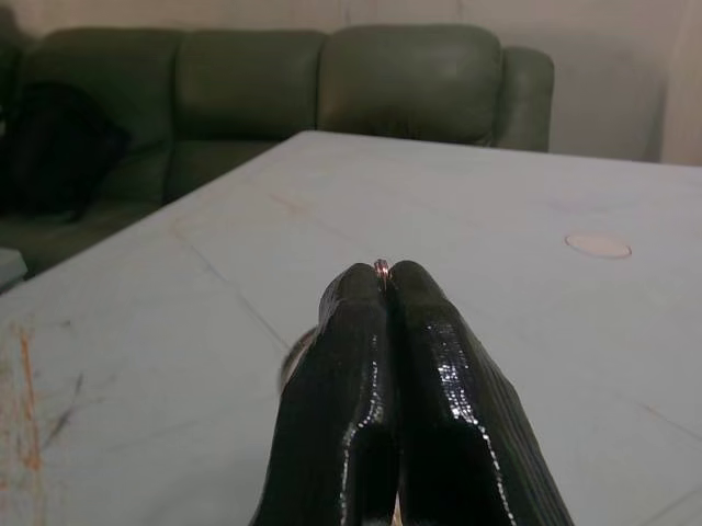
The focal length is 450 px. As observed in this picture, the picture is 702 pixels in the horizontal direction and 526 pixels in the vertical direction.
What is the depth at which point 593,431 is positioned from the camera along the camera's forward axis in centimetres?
18.2

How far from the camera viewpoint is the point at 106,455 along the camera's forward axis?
0.544ft

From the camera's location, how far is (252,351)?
225mm

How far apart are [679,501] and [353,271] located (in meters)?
0.149

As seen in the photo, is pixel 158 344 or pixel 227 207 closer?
pixel 158 344

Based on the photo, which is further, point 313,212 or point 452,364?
point 313,212

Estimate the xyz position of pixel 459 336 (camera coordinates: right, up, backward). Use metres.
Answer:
(0.016, -0.012, -0.067)

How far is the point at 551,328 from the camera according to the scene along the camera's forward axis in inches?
9.91

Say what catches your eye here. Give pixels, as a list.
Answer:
- key ring [381,265]

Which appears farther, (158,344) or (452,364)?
(158,344)

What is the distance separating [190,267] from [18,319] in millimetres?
100

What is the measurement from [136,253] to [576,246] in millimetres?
342

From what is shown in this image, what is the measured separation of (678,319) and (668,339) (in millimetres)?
29

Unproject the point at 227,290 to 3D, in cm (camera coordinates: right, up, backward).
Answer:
(-7.7, -2.2, -28.1)

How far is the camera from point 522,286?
0.297 meters

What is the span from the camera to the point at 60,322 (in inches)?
9.51

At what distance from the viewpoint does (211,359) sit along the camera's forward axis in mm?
218

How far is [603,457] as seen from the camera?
6.70 inches
